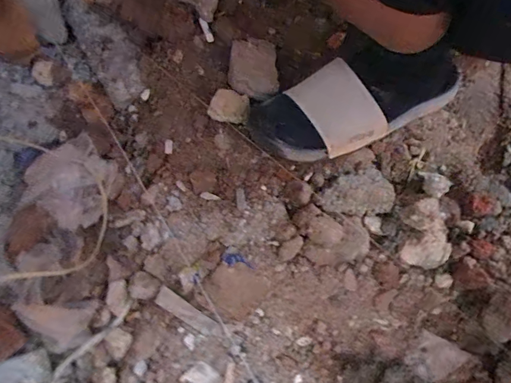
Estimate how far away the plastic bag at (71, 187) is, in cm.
46.0
